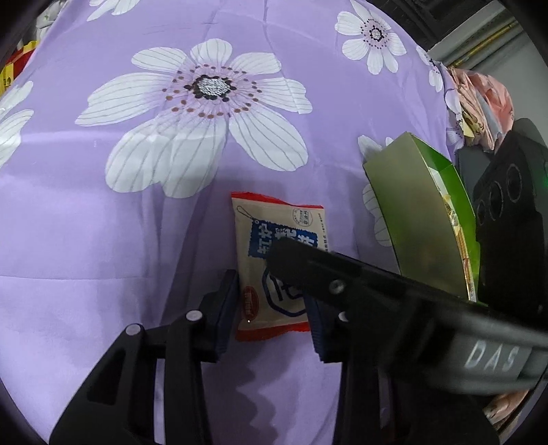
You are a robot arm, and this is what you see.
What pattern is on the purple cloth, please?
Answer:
Large white flowers
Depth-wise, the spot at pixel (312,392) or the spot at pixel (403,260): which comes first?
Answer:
the spot at pixel (312,392)
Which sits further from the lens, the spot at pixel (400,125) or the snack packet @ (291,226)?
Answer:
the spot at pixel (400,125)
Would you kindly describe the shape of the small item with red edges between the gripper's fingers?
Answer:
It is roughly rectangular and taller than it is wide.
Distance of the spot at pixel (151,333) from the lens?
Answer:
6.6 centimetres
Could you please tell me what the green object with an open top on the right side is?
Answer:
An open box
